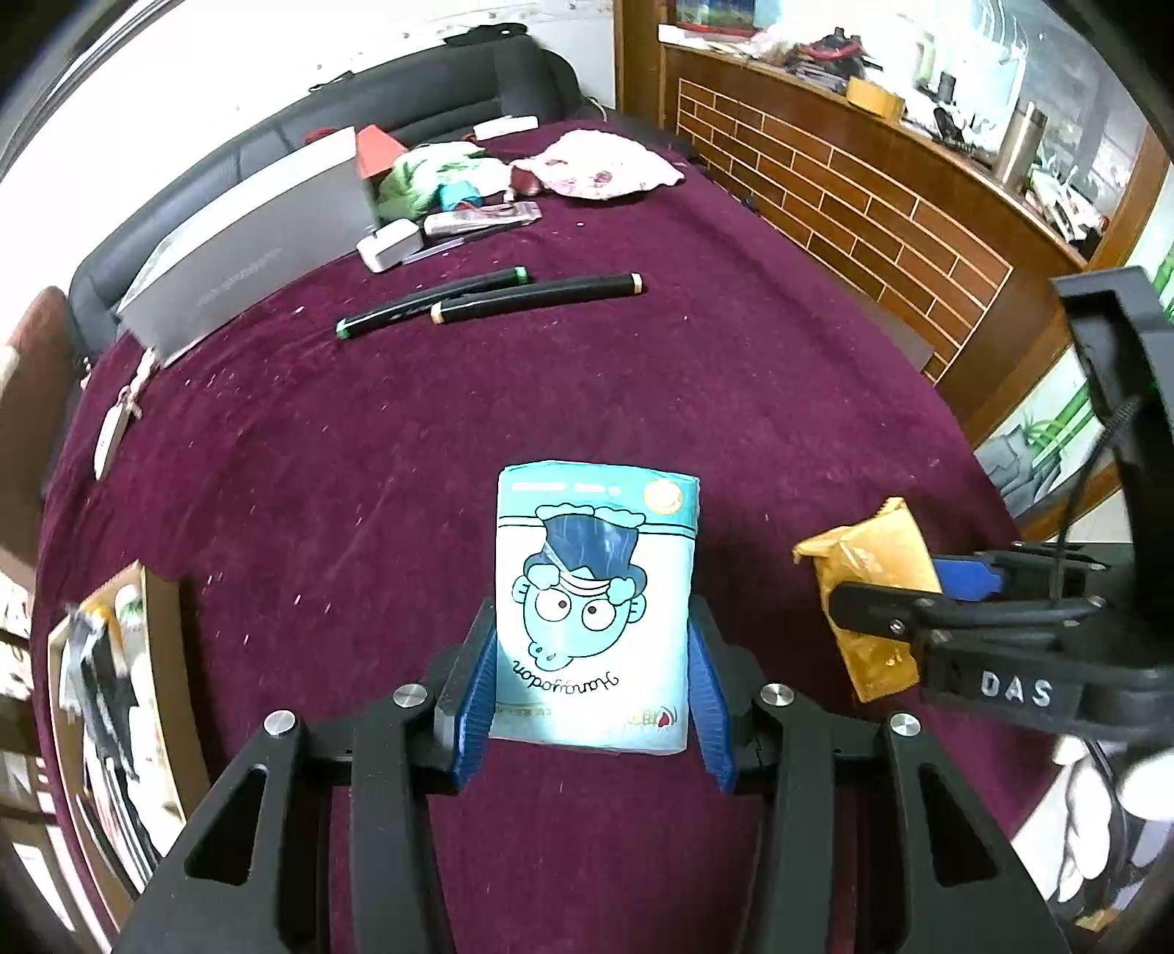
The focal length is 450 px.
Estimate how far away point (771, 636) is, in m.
0.192
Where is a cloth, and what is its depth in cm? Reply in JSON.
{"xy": [312, 478], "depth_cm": 23.9}
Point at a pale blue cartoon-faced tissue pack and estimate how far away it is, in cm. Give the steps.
Pixel: (593, 541)
Opposite edges: (496, 601), (686, 611)
Apparent span = sqrt((686 - 496)**2 + (611 - 601)**2) = 190 px
Actual span ~ 4.6 cm
Depth = focal length * actual span / apparent span = 450 * 4.6 / 190 = 10.9 cm
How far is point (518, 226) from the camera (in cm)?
34.6
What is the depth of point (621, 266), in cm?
31.2
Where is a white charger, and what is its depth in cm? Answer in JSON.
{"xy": [397, 240], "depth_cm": 31.5}
